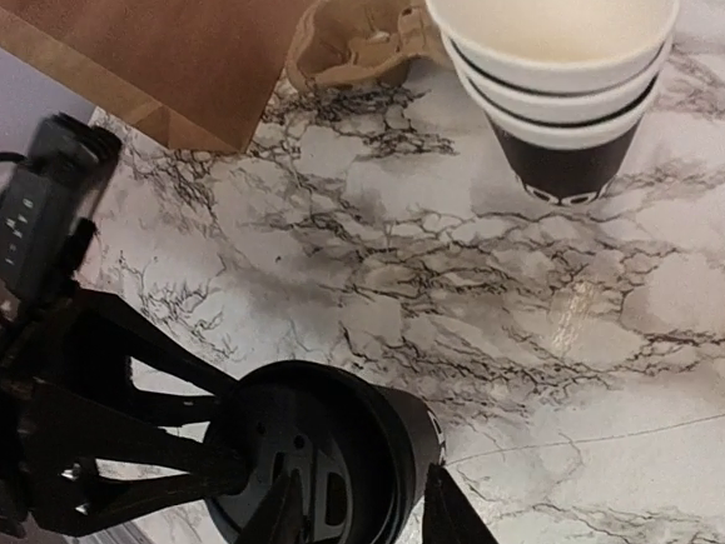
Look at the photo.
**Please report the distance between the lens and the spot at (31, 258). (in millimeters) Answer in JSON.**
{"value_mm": 98}

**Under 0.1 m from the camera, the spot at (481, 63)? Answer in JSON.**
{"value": false}

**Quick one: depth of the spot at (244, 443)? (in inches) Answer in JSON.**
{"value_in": 5.7}

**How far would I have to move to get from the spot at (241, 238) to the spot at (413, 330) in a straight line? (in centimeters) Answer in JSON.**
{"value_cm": 15.8}

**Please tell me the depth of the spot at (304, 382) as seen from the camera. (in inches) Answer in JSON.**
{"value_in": 5.8}

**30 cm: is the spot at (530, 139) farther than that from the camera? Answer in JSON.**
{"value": false}

